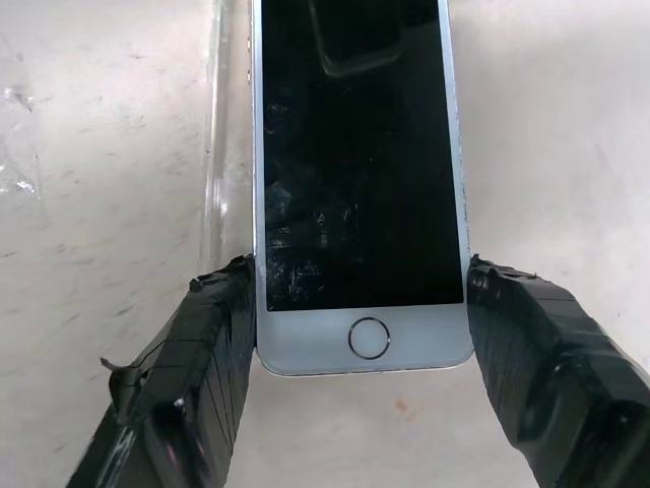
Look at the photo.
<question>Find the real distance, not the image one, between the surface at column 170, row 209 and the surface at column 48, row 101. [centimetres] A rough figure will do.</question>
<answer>The estimated distance from the surface at column 48, row 101 to the surface at column 170, row 209 is 5cm.</answer>
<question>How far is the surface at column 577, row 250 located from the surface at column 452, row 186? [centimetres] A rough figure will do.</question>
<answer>The real-world distance between the surface at column 577, row 250 and the surface at column 452, row 186 is approximately 7cm.</answer>
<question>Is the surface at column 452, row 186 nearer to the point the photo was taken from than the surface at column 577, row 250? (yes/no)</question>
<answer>Yes.</answer>
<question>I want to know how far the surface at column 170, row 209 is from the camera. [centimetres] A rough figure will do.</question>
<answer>Along the camera's viewing axis, the surface at column 170, row 209 is 13cm out.</answer>
